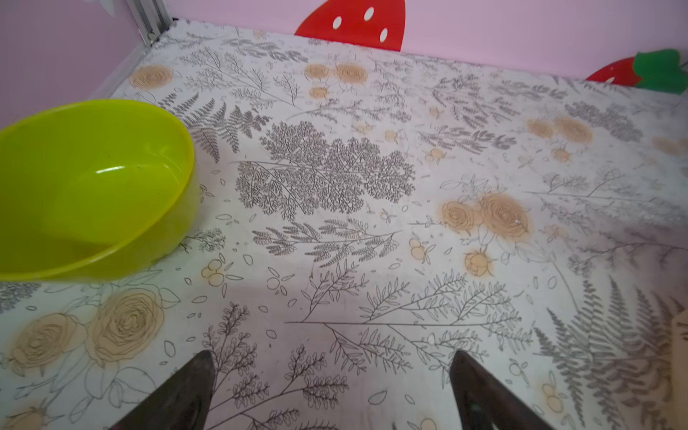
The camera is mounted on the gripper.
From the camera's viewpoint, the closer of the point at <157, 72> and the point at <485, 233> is the point at <485, 233>.
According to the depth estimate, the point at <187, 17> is 34 cm from the camera.
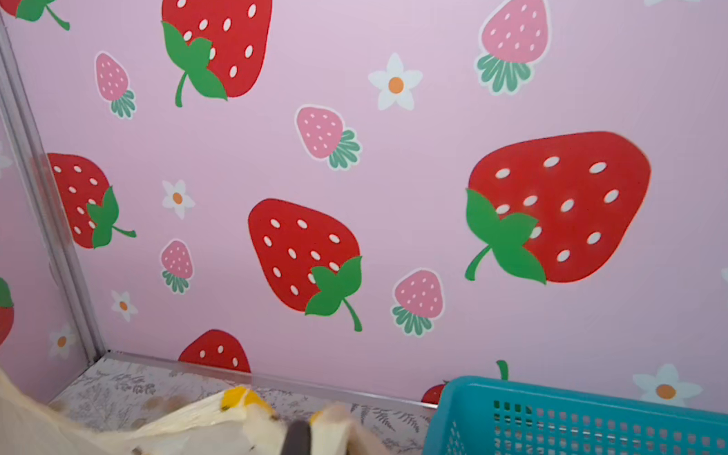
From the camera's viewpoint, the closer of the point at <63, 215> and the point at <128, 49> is the point at <128, 49>.
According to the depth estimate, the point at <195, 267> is 76 cm from the camera.
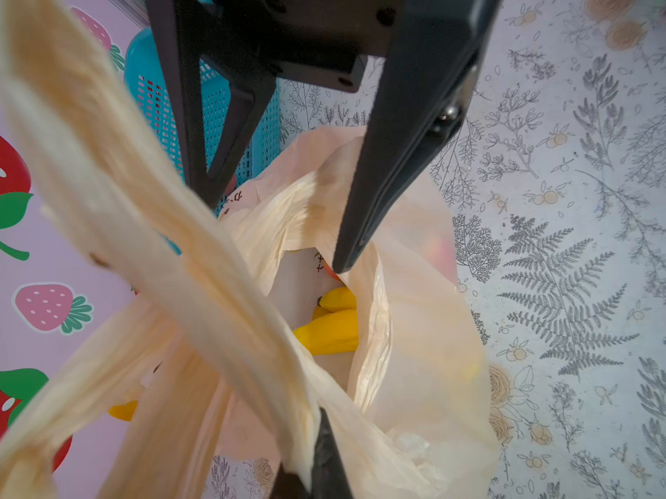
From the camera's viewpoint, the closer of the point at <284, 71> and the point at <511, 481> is the point at <284, 71>.
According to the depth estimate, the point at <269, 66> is 14 cm from the camera.
